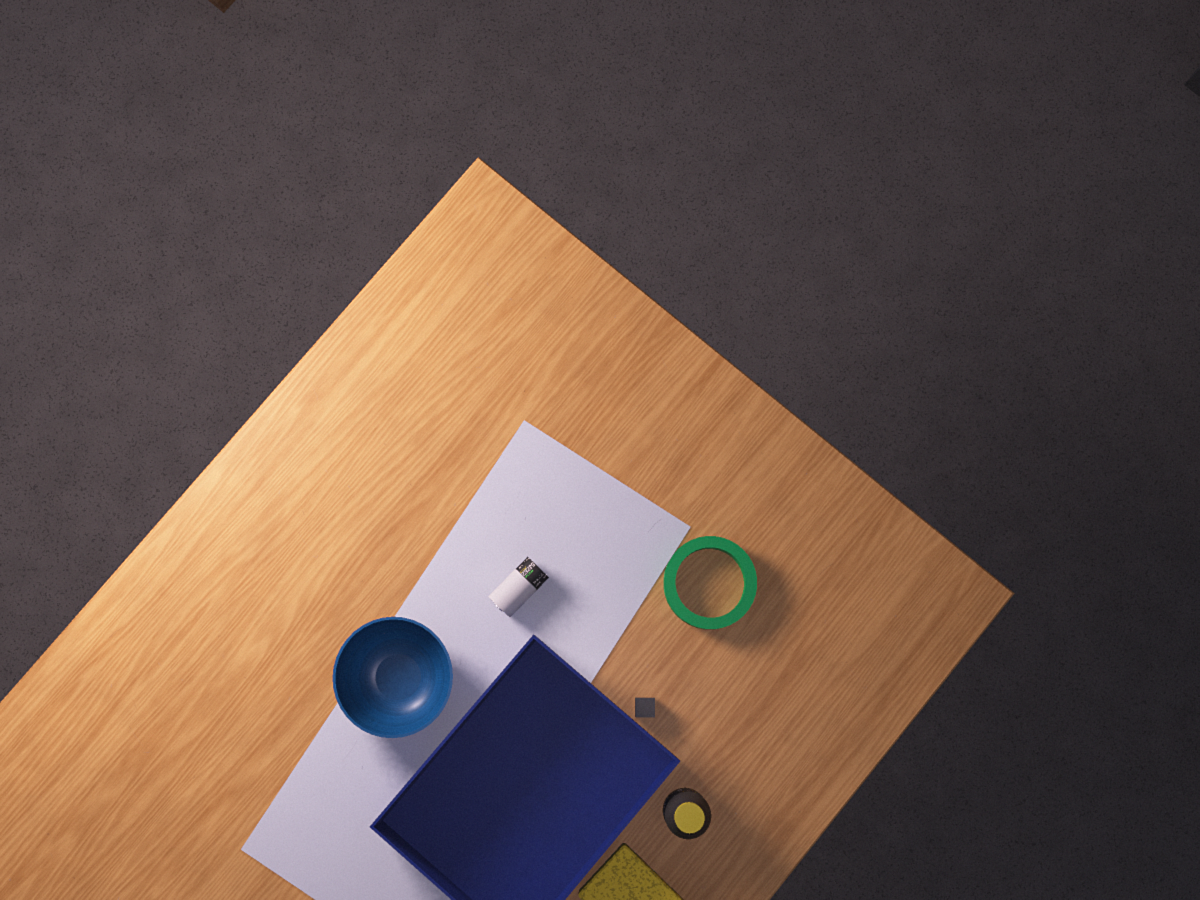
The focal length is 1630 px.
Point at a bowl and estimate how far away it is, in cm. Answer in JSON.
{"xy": [392, 677], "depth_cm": 176.7}
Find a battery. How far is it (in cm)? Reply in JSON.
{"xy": [518, 587], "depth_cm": 175.2}
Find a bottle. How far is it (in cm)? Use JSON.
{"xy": [686, 813], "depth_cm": 165.7}
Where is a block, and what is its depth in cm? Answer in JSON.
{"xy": [644, 707], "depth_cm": 174.7}
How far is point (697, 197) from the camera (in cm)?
282.3
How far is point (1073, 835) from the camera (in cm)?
267.4
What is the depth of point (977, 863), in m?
2.668
